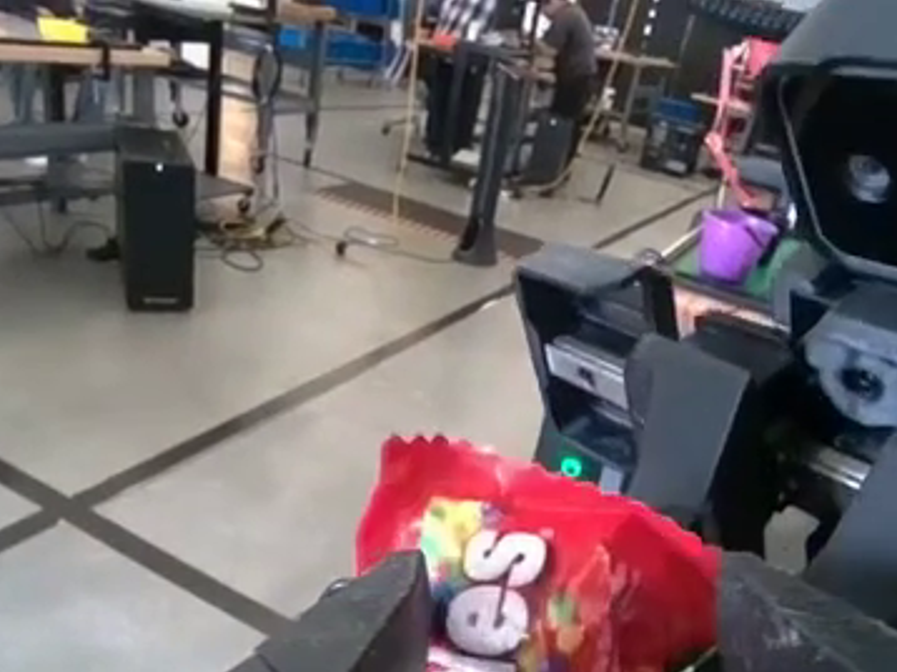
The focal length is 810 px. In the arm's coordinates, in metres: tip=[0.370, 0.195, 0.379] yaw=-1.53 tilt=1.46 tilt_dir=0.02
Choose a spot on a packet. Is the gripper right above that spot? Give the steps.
Packet: at (527, 620)
Going straight down, the gripper lands at: (581, 594)
Gap right in the picture ≈ -0.007 m
Gap up in the picture ≈ -0.004 m
Picture right, in the arm's axes = (cos(yaw), sin(yaw)) = (cos(-1.53), sin(-1.53)) = (0.041, -0.999)
Picture up, in the arm's axes = (-sin(yaw), cos(yaw)) = (0.999, 0.041)
Move = gap right × picture right + gap up × picture up = -0.007 × (0.041, -0.999) + (-0.004) × (0.999, 0.041) = (-0.004, 0.007) m
Target = tip + move = (0.370, 0.195) + (-0.004, 0.007) = (0.366, 0.202) m
Distance to move = √((-0.004)² + 0.007²) = 0.008 m
Lined up (within 0.02 m)? 0.008 < 0.02, so yes
